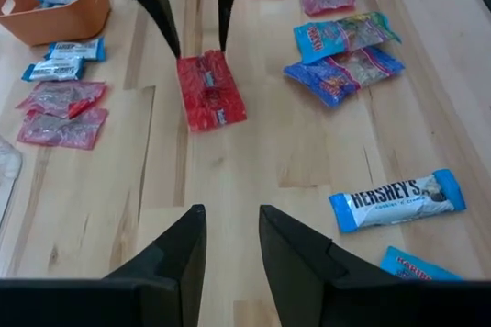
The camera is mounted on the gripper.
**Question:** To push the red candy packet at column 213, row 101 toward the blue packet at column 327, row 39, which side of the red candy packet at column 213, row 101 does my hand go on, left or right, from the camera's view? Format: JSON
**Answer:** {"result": "left"}

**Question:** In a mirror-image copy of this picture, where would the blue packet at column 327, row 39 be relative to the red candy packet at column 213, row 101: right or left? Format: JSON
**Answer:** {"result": "left"}

